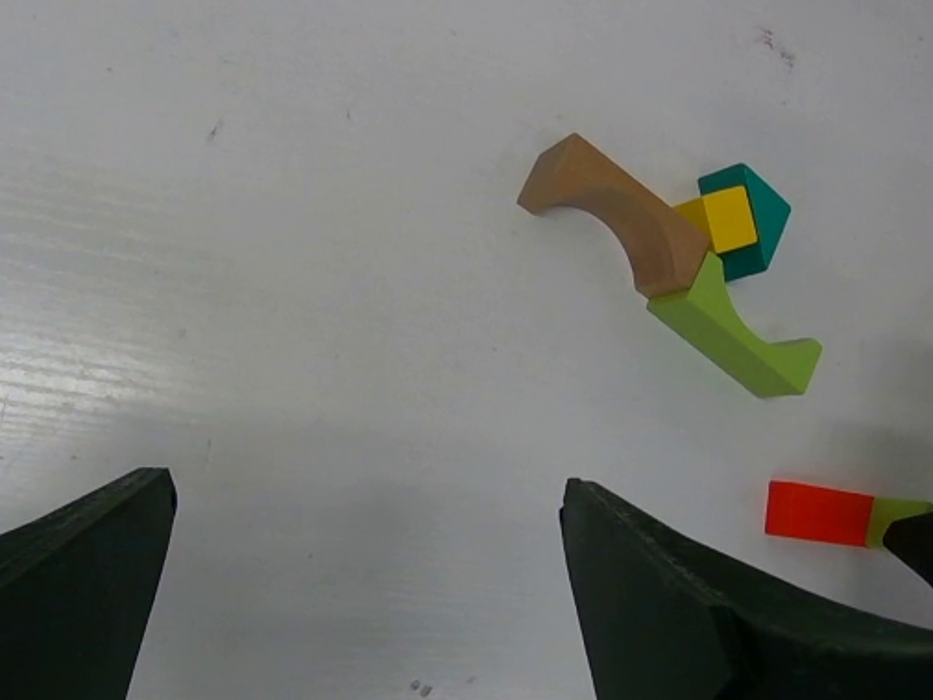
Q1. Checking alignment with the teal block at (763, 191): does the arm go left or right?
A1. right

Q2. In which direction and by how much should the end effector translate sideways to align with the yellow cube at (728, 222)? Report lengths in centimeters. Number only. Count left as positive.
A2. -14

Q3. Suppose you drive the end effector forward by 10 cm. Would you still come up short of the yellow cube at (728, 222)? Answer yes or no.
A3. yes

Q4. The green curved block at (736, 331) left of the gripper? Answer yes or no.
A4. no

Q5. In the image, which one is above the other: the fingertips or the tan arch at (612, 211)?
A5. the tan arch at (612, 211)

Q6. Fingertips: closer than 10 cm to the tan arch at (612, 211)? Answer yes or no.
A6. no

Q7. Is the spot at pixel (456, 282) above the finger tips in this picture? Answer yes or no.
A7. yes

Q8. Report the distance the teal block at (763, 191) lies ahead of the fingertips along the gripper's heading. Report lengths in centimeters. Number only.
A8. 19

